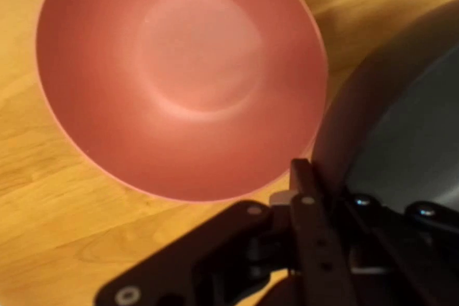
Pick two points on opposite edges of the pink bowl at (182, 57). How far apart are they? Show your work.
Real size ≈ 17.0 cm
Edge pixels: (41, 78), (326, 78)
Size in the image = 326 - 41 = 285 px
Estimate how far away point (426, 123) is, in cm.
18.8
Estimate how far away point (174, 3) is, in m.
0.253
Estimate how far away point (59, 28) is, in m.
0.222
